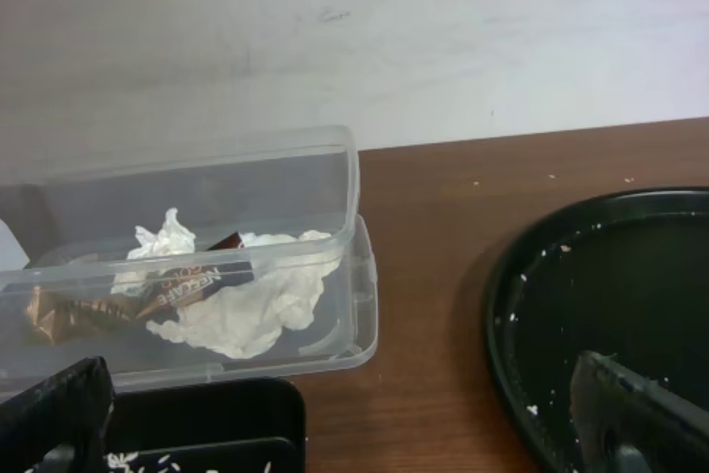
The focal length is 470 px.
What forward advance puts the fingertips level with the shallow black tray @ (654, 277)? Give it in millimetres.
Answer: Close to 222 mm.
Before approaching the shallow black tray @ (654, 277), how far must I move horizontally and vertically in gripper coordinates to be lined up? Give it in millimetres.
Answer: Go 231 mm right and 123 mm down.
